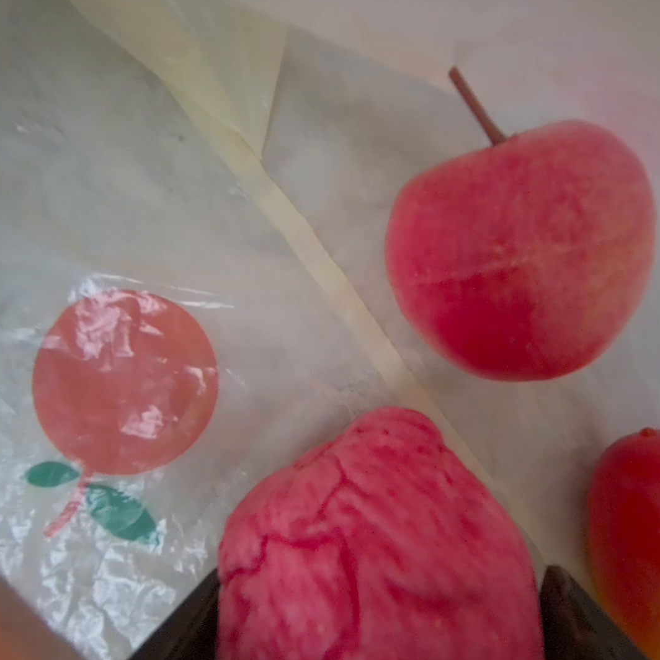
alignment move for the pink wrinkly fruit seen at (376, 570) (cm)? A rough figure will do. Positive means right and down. 0, -3
